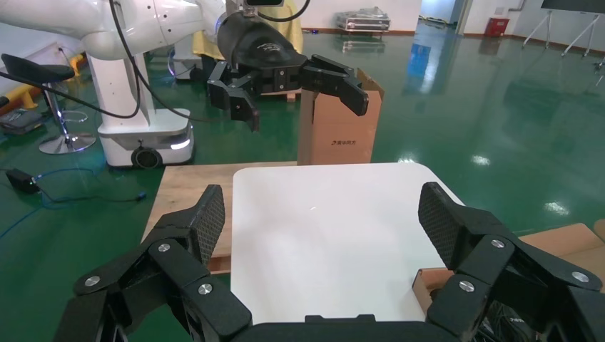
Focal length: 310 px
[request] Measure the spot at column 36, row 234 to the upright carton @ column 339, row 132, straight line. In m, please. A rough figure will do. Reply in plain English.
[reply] The segment joining the spot at column 36, row 234 and the upright carton @ column 339, row 132 has a length of 1.6m.
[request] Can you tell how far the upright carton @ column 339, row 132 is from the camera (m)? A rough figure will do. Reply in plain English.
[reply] In camera coordinates, the upright carton @ column 339, row 132 has a depth of 1.3m.
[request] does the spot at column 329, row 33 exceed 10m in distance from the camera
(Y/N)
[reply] N
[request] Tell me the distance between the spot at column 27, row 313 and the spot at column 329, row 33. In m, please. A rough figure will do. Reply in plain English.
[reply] A straight line from the spot at column 27, row 313 to the spot at column 329, row 33 would be 6.1m long.
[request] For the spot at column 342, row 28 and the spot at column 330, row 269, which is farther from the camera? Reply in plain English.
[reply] Checking the spot at column 342, row 28 against the spot at column 330, row 269, the farther from the camera turns out to be the spot at column 342, row 28.
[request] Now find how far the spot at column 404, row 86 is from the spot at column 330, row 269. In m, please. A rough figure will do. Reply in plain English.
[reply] The 3D distance between the spot at column 330, row 269 and the spot at column 404, row 86 comes to 3.5m.
